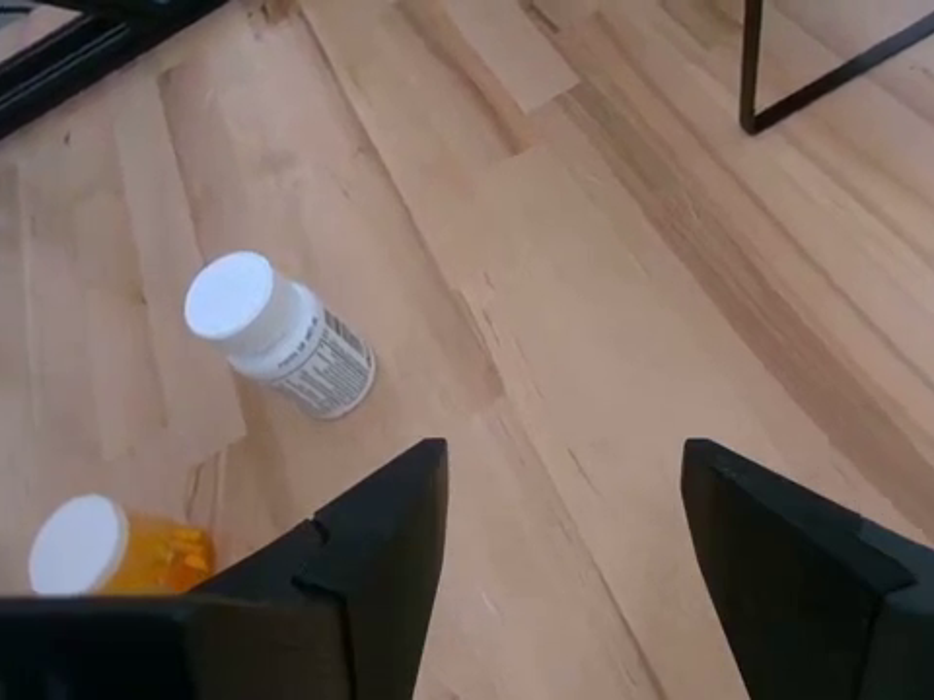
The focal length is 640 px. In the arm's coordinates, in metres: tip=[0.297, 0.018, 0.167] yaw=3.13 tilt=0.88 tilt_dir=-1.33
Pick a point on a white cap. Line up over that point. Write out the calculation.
White cap: pixel (82, 535)
Going straight down, the gripper lands at: (665, 590)
Gap right in the picture: about -0.238 m
Gap up in the picture: about 0.021 m
Picture right, in the arm's axes = (cos(yaw), sin(yaw)) = (cos(3.13), sin(3.13)) = (-1.000, 0.012)
Picture up, in the arm's axes = (-sin(yaw), cos(yaw)) = (-0.012, -1.000)
Move = gap right * picture right + gap up * picture up = -0.238 * (-1.000, 0.012) + 0.021 * (-0.012, -1.000) = (0.238, -0.024) m
New position = tip + move = (0.297, 0.018) + (0.238, -0.024) = (0.535, -0.006) m
Distance to move = sqrt(0.238^2 + (-0.024)^2) = 0.239 m
Lined up before moving (within 0.02 m)? 0.239 >= 0.02, so no
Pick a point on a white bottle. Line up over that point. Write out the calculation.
White bottle: pixel (255, 312)
Going straight down, the gripper lands at: (665, 590)
Gap right in the picture: about -0.147 m
Gap up in the picture: about 0.102 m
Picture right, in the arm's axes = (cos(yaw), sin(yaw)) = (cos(3.13), sin(3.13)) = (-1.000, 0.012)
Picture up, in the arm's axes = (-sin(yaw), cos(yaw)) = (-0.012, -1.000)
Move = gap right * picture right + gap up * picture up = -0.147 * (-1.000, 0.012) + 0.102 * (-0.012, -1.000) = (0.146, -0.104) m
New position = tip + move = (0.297, 0.018) + (0.146, -0.104) = (0.443, -0.086) m
Distance to move = sqrt(0.146^2 + (-0.104)^2) = 0.179 m
Lined up before moving (within 0.02 m)? 0.179 >= 0.02, so no
